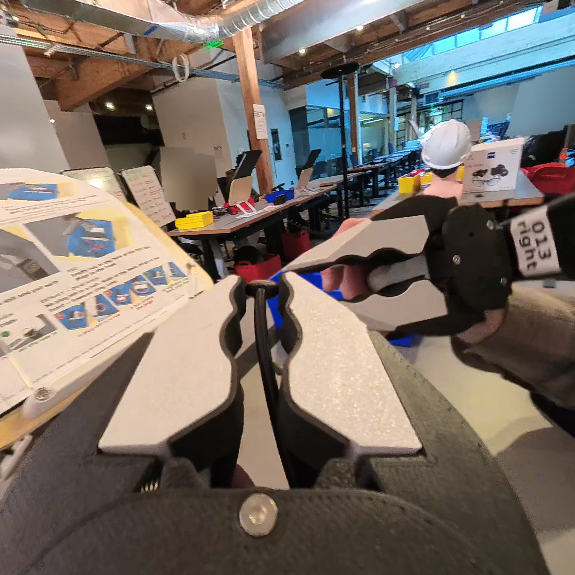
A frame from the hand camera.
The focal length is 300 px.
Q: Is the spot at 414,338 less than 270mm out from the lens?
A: No.
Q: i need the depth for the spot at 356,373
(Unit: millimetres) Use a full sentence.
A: The camera sees the spot at 356,373 at a depth of 80mm.
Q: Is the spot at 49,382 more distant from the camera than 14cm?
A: Yes.
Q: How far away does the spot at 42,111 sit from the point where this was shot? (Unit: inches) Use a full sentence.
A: Measured from the camera, the spot at 42,111 is 146.4in away.
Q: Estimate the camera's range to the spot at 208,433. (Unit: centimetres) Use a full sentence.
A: Seen from the camera, the spot at 208,433 lies at a depth of 6.4cm.
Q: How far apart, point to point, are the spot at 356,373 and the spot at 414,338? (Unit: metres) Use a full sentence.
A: The distance from the spot at 356,373 to the spot at 414,338 is 0.516m.
